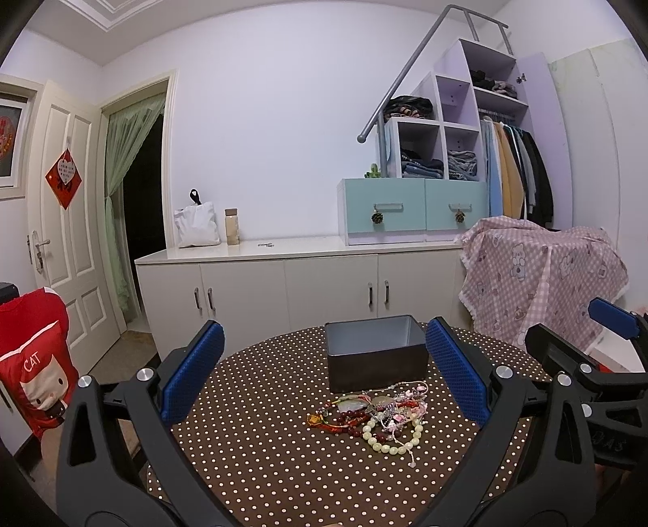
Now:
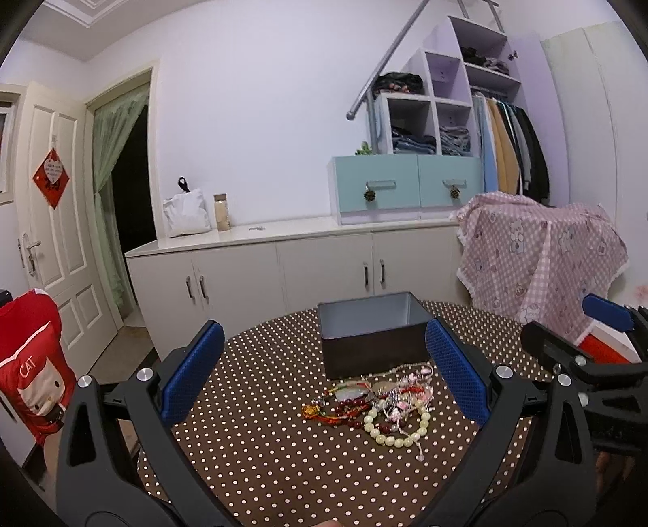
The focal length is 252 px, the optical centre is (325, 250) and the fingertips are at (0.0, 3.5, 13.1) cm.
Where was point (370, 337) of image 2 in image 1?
[372, 356]
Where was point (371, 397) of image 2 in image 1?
[370, 409]
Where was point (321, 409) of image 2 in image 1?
[324, 418]
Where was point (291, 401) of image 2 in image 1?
[297, 411]
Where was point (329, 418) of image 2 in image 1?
[331, 426]
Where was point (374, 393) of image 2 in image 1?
[373, 406]
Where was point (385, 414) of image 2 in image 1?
[382, 425]
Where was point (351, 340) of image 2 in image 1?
[354, 357]
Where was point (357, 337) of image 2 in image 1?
[359, 355]
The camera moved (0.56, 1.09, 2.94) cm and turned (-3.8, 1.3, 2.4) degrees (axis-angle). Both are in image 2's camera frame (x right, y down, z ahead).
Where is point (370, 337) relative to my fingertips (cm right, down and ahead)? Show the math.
In image 1: (372, 356)
Lens distortion: small
With the camera's turn undone = (372, 356) rotated by (3.8, -1.3, -2.4) degrees = (369, 335)
Disparity in y = 335 - 337 = -2 px, too small to triangulate
Depth by eye ≈ 27.3 cm
Right of the camera ≈ 5.2 cm
Down from the camera ≈ 10.0 cm
Offset = (right, down, depth) - fingertips = (5.2, 10.0, 27.3) - (0.0, 3.5, 13.1) = (5.2, 6.5, 14.2) cm
Between the fingers? no
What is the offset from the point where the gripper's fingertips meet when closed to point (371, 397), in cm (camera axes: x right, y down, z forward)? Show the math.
In image 1: (370, 409)
Lens distortion: too large to triangulate
Depth by eye ≈ 23.0 cm
Right of the camera ≈ 4.8 cm
Down from the camera ≈ 15.5 cm
Offset = (right, down, depth) - fingertips = (4.8, 15.5, 23.0) - (0.0, 3.5, 13.1) = (4.8, 12.0, 9.9) cm
Between the fingers? no
